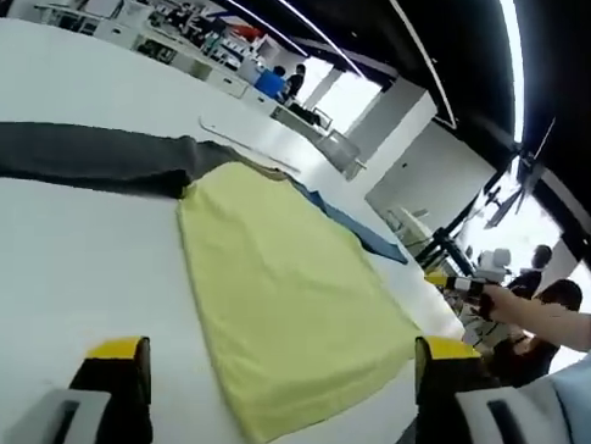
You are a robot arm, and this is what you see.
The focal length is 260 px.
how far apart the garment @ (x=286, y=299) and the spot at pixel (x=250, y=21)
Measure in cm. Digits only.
774.1
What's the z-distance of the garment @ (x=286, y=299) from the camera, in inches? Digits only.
9.2
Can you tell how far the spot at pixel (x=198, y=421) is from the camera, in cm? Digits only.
10.3
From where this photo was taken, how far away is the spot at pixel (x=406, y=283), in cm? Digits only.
54.6
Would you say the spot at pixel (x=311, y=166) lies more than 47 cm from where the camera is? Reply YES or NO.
YES
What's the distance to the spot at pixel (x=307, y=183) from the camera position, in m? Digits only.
0.614
